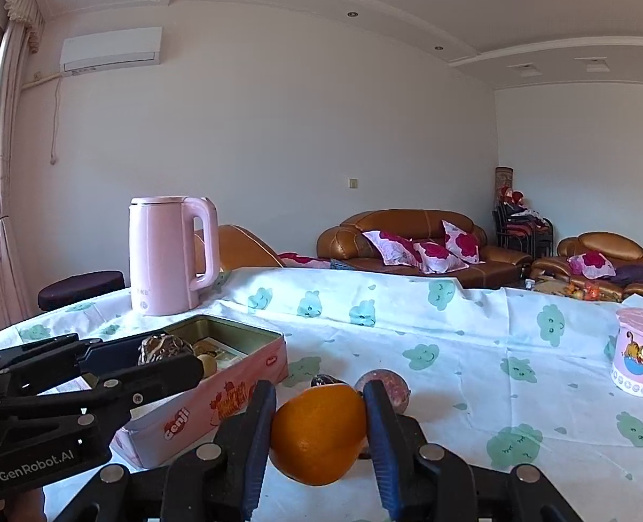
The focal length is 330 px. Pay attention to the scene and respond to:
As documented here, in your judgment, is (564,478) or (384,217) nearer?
(564,478)

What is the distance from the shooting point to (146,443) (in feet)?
0.62

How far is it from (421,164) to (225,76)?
2155mm

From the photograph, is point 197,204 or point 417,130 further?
point 417,130

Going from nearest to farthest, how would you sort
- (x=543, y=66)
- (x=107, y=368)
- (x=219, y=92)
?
(x=107, y=368) → (x=219, y=92) → (x=543, y=66)

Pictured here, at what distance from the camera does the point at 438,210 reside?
3.29 meters

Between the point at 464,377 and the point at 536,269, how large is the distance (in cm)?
321.7

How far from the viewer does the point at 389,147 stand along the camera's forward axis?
122.63 inches

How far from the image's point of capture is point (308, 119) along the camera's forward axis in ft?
8.79

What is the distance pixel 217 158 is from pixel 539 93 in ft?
13.60

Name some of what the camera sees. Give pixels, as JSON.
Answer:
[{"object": "reddish round fruit", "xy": [387, 385]}]

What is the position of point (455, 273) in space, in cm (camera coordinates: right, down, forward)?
(107.3, 7.9, 247.3)

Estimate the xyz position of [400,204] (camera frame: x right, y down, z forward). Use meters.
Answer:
(0.802, -0.590, 3.251)

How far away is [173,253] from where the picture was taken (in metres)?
0.55

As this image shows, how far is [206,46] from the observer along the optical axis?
84.77 inches

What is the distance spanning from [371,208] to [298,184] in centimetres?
77.7

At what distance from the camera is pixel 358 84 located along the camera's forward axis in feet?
9.43

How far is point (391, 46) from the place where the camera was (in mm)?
3004
